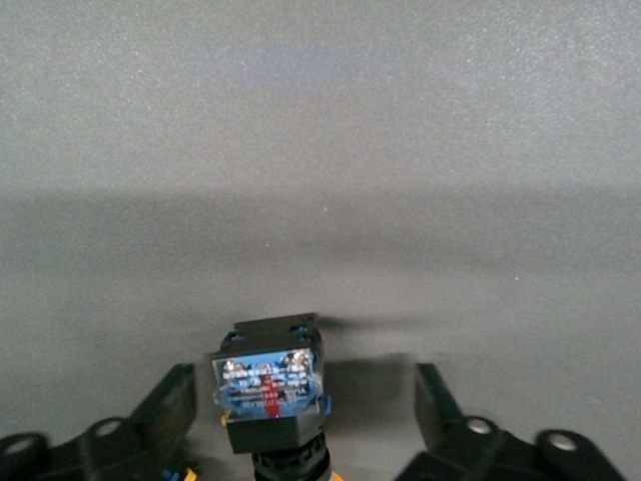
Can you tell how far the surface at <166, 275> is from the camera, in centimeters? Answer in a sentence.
The surface at <166, 275> appears at a camera distance of 15 centimeters.

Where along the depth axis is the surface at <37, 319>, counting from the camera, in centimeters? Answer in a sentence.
Looking through the camera, the surface at <37, 319> is about 15 centimeters away.

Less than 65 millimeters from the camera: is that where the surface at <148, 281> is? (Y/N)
N.

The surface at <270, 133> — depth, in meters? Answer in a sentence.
The surface at <270, 133> appears at a camera distance of 0.14 meters.

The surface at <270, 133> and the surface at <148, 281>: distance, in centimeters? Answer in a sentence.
As the crow flies, the surface at <270, 133> to the surface at <148, 281> is 7 centimeters.

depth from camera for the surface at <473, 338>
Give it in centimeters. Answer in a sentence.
From the viewpoint of this photo, the surface at <473, 338> is 15 centimeters away.

